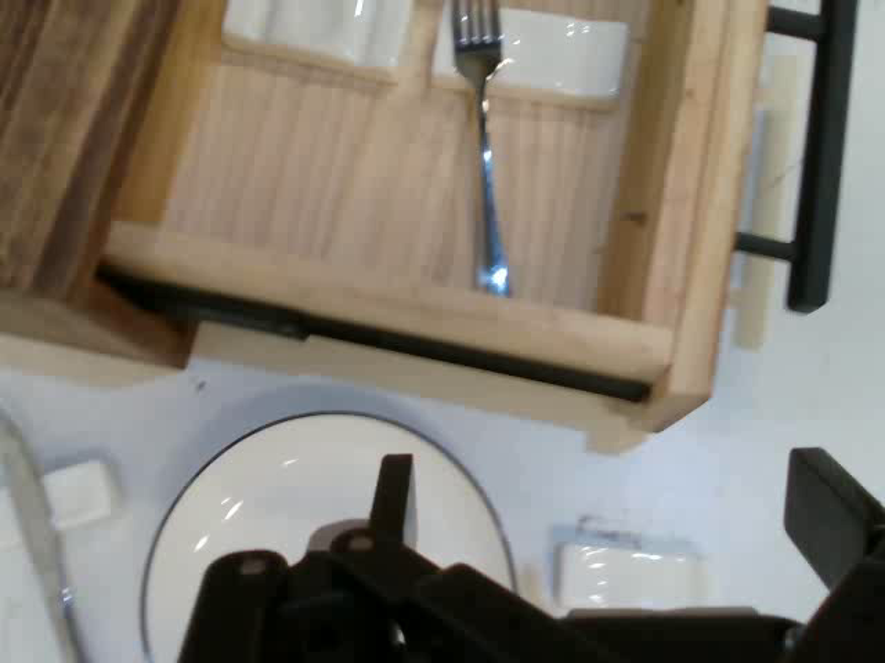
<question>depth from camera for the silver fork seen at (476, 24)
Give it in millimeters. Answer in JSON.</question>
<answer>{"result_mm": 458}</answer>
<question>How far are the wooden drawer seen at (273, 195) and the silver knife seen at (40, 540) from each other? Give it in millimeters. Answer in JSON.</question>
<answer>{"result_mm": 218}</answer>
